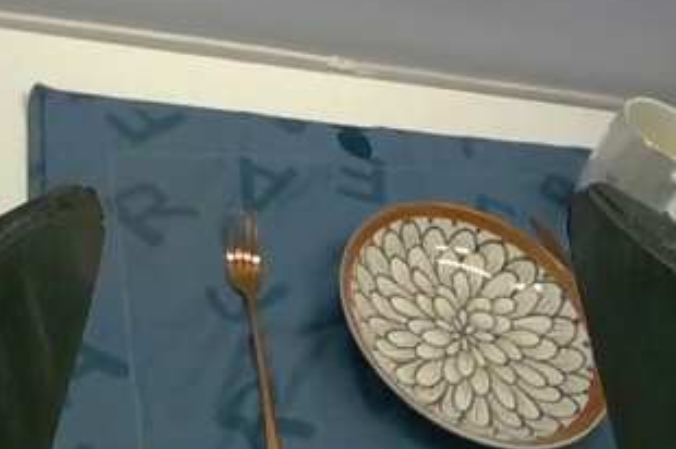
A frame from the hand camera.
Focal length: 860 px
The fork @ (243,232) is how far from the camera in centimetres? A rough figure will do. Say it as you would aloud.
sixty centimetres
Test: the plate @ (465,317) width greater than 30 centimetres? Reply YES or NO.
NO
